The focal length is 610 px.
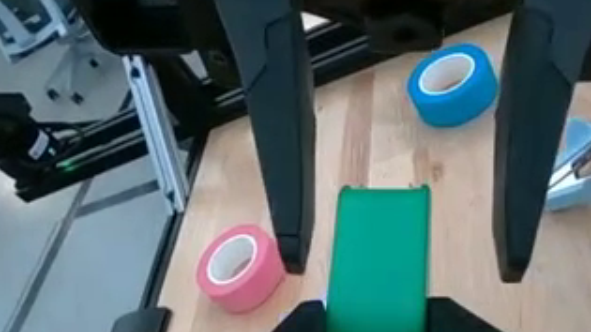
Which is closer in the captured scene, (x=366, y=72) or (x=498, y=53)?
(x=498, y=53)

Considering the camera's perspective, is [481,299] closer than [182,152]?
Yes

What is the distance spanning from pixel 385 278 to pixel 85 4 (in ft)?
0.39

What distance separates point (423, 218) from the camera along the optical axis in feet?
0.36

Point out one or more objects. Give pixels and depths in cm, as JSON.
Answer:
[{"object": "green tape roll", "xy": [378, 297], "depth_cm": 10.3}]

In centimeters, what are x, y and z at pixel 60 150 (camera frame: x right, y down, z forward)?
(-27.9, -1.6, 73.7)

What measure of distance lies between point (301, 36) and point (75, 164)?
0.62m

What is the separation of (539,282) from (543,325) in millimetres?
26

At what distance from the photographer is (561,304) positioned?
30.3 centimetres

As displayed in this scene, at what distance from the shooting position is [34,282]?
2333mm

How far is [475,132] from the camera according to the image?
1.388 ft

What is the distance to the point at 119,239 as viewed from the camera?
221.9 centimetres

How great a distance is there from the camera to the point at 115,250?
2.18 metres

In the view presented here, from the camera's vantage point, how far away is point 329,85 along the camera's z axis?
0.57 meters

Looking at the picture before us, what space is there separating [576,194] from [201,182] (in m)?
0.34

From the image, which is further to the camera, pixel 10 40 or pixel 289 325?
pixel 10 40

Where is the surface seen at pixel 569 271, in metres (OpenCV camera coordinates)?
(0.145, 0.056, 0.314)

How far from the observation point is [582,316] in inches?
11.55
